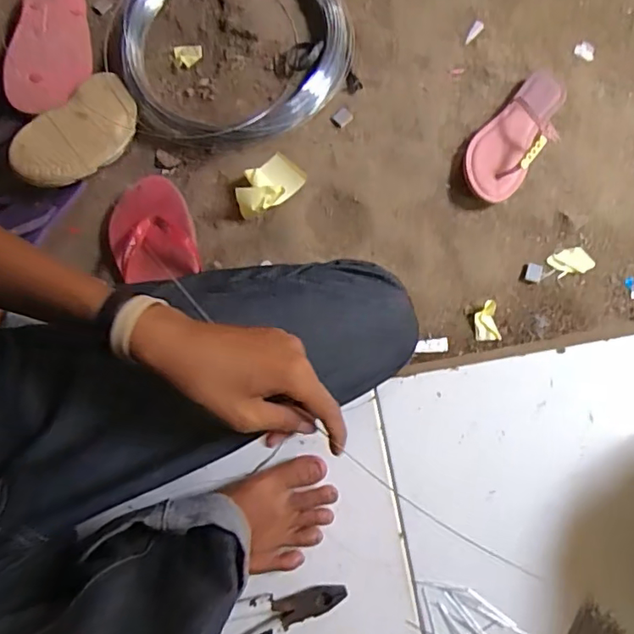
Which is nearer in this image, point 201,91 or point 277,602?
point 277,602

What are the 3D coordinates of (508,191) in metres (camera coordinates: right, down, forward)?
(0.261, -0.171, 0.730)

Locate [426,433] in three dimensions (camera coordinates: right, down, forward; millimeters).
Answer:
(119, 126, 589)

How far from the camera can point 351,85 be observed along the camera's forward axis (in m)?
0.795

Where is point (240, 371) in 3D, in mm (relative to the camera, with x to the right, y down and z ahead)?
(-52, 37, 378)

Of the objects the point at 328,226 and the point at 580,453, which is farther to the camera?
the point at 328,226

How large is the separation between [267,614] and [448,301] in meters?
0.427

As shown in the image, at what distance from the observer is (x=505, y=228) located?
74.7 cm

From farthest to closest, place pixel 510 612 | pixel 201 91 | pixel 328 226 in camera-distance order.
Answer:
pixel 201 91 > pixel 328 226 > pixel 510 612

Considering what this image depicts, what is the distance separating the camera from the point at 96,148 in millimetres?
745

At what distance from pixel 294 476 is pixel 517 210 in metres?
0.475

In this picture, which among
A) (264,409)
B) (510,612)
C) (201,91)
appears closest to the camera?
(264,409)

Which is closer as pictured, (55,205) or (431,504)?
(431,504)

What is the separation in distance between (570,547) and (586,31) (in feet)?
2.405

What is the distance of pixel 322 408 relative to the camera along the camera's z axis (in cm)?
40.5

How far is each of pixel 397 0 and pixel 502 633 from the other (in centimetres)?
87.5

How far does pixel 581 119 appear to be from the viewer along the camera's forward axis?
0.796 metres

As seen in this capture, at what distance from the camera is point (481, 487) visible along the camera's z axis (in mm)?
570

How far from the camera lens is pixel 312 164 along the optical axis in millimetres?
766

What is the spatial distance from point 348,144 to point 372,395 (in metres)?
0.378

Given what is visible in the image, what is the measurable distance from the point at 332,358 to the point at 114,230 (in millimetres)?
384

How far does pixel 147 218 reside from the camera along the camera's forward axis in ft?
2.376

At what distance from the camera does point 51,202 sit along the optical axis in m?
0.801
